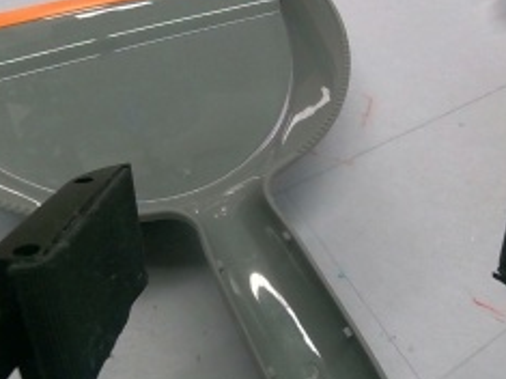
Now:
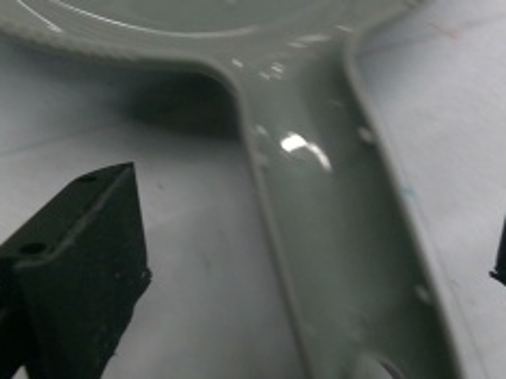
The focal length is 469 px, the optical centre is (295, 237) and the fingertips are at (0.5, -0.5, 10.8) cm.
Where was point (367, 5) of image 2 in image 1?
[272, 159]
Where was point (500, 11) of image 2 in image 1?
[380, 140]
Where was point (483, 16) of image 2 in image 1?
[368, 146]
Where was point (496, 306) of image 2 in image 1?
[434, 350]
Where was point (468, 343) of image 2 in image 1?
out of view
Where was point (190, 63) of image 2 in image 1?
[164, 213]
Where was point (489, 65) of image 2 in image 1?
[381, 177]
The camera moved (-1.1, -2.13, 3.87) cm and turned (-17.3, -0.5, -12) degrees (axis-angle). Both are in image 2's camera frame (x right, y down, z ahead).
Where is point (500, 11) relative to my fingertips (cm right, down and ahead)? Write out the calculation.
Match in image 1: (380, 140)
Lens distortion: small
Without the rotation = (380, 140) rotated by (17.3, 0.5, 12) degrees = (430, 2)
Disparity in x = 430 - 500 = -70 px
Pixels from centre = 430 - 295 = 135 px
Depth = (focal length * move right - pixels from centre * move ahead) / disparity = (469 * (-1.1) - 135 * 3.87) / (-70) = (-515.9 - 522.45) / (-70) = -1038.35 / (-70) = 14.8 cm
Right of the camera = (x - centre x) * depth / focal length = (500 - 295) * 14.8 / 469 = 6.5 cm
Down from the camera = (y - centre y) * depth / focal length = (11 - 237) * 14.8 / 469 = -7.1 cm
Offset = (right, down, depth) - fingertips = (6.5, -7.1, 14.8) - (0.5, -0.5, 10.8) = (6.0, -6.6, 4.0) cm
Between the fingers? no
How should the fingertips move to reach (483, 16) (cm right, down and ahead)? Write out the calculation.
Match in image 1: (368, 146)
Lens distortion: small
Without the rotation = (368, 146) rotated by (17.3, 0.5, 12) degrees = (416, 6)
Disparity in x = 416 - 483 = -67 px
Pixels from centre = 416 - 295 = 121 px
Depth = (focal length * move right - pixels from centre * move ahead) / disparity = (469 * (-1.1) - 121 * 3.87) / (-67) = (-515.9 - 468.27) / (-67) = -984.17 / (-67) = 14.7 cm
Right of the camera = (x - centre x) * depth / focal length = (483 - 295) * 14.7 / 469 = 5.9 cm
Down from the camera = (y - centre y) * depth / focal length = (16 - 237) * 14.7 / 469 = -6.9 cm
Offset = (right, down, depth) - fingertips = (5.9, -6.9, 14.7) - (0.5, -0.5, 10.8) = (5.4, -6.4, 3.9) cm
Between the fingers? no
